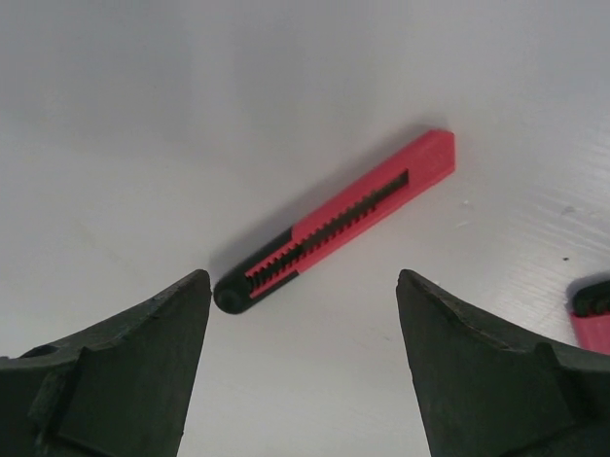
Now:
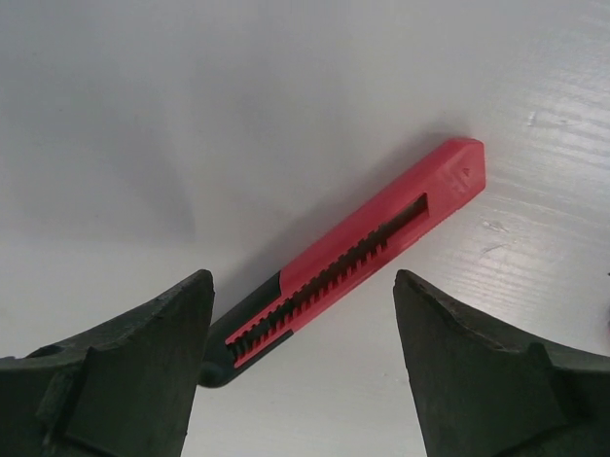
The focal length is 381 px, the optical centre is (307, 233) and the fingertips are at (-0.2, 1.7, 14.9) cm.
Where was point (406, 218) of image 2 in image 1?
[392, 188]
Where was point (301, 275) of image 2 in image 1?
[308, 225]
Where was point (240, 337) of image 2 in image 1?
[257, 272]
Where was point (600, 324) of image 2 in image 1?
[559, 305]
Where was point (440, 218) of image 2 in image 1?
[418, 190]
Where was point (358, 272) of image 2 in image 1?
[352, 228]
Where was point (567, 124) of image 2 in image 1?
[527, 125]
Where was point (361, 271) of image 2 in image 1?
[354, 228]
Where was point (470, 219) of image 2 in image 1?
[445, 196]
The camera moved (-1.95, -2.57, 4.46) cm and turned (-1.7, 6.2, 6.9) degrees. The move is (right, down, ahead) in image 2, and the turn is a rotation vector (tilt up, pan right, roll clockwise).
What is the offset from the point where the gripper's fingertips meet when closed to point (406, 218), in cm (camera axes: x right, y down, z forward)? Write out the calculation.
In image 1: (392, 188)
Lens distortion: small
With the camera's turn undone = (392, 188) rotated by (1.7, -6.2, -6.9) degrees = (343, 170)
Shift in x = 343 − 406 = -63 px
Pixels from centre = 343 − 307 = 36 px
Depth = (focal length × move right − pixels from centre × move ahead) / shift = (381 × (-1.95) − 36 × 4.46) / (-63) = (-742.95 − 160.56) / (-63) = -903.51 / (-63) = 14.3 cm
Right of the camera = (x − centre x) × depth / focal length = (406 − 307) × 14.3 / 381 = 3.7 cm
Down from the camera = (y − centre y) × depth / focal length = (218 − 233) × 14.3 / 381 = -0.6 cm
Offset = (right, down, depth) − fingertips = (3.7, -0.6, 14.3) − (-0.2, 1.7, 14.9) = (3.9, -2.3, -0.6) cm
Between the fingers? no
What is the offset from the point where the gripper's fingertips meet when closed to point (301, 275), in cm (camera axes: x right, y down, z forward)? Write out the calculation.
In image 1: (308, 225)
Lens distortion: small
With the camera's turn undone = (308, 225) rotated by (1.7, -6.2, -6.9) degrees = (265, 216)
Shift in y = 216 − 275 = -59 px
Pixels from centre = 216 − 233 = -17 px
Depth = (focal length × move down − pixels from centre × move ahead) / shift = (381 × (-2.57) − (-17) × 4.46) / (-59) = (-979.17 − (-75.82)) / (-59) = -903.35 / (-59) = 15.3 cm
Right of the camera = (x − centre x) × depth / focal length = (301 − 307) × 15.3 / 381 = -0.2 cm
Down from the camera = (y − centre y) × depth / focal length = (275 − 233) × 15.3 / 381 = 1.7 cm
Offset = (right, down, depth) − fingertips = (-0.2, 1.7, 15.3) − (-0.2, 1.7, 14.9) = (0.0, 0.0, 0.4) cm
Between the fingers? yes
